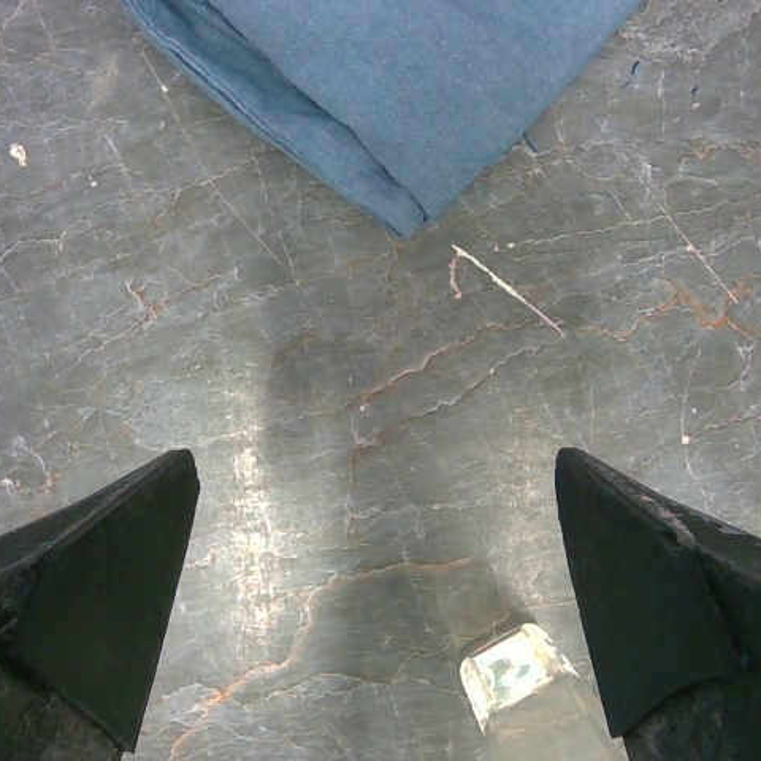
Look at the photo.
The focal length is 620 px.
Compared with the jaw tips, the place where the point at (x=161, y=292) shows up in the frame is higher.
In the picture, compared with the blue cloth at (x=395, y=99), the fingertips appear lower.
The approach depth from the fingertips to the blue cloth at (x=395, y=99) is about 171 mm.
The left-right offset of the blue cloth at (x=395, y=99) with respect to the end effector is 9 mm to the right.
